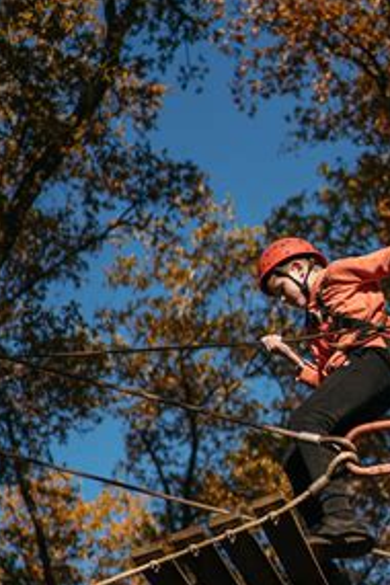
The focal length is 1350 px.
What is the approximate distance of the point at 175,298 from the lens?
1966 cm

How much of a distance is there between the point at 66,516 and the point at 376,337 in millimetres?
15754

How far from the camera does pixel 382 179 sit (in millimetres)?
15067

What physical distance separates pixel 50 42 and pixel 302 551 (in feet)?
28.7

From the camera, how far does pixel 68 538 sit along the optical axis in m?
20.1

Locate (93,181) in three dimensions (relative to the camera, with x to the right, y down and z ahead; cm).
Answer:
(-109, -119, 1465)

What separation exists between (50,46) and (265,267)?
7657mm

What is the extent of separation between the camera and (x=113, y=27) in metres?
13.3

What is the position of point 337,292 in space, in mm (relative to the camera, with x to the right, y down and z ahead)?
(596, 1, 5630)

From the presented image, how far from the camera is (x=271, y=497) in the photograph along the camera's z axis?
4.91m

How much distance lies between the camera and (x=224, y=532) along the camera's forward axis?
16.1 ft

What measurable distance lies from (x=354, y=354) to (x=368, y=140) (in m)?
10.00

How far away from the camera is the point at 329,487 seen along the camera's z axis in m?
5.30

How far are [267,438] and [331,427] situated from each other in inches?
530

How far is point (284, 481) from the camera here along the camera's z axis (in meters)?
17.8

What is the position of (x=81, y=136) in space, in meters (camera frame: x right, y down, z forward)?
(-1.05, -1.43, 12.59)

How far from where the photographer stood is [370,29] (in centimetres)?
1512
